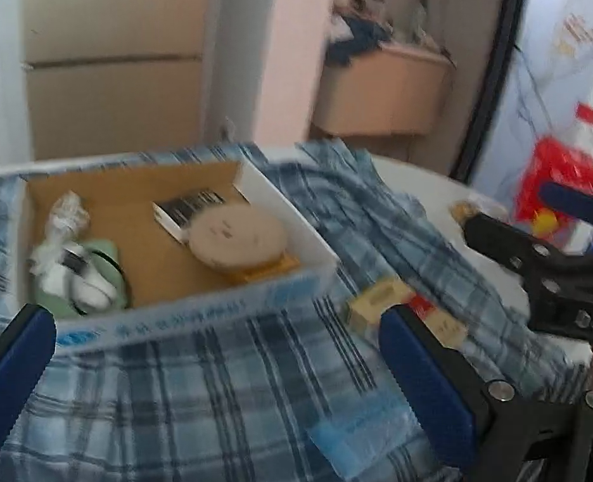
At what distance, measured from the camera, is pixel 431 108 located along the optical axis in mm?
1817

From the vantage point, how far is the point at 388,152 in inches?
95.10

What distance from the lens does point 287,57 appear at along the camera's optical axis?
1.260m

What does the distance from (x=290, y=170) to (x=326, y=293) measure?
0.600ft

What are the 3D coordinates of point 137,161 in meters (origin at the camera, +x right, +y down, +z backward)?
(-0.195, -0.098, -0.446)

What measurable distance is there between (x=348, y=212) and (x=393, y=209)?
2.02 inches

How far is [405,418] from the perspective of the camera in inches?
8.74

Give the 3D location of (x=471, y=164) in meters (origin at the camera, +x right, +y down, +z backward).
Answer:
(0.997, -0.392, -2.009)

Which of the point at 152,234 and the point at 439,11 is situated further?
the point at 439,11

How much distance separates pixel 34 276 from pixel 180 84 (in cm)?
93.9

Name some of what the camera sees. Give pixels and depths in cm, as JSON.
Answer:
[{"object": "blue tissue packet", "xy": [365, 432], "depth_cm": 21.1}, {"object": "open cardboard box", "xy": [168, 235], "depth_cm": 35.1}, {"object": "blue plaid shirt", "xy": [194, 387], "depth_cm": 23.9}]

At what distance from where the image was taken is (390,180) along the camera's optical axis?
567 millimetres

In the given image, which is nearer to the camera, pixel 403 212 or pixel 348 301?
pixel 348 301

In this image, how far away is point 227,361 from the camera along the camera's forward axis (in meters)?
0.263

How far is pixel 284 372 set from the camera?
267 mm

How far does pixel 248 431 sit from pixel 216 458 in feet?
0.090

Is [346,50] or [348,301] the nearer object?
[348,301]

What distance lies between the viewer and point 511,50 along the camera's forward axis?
5.296 ft
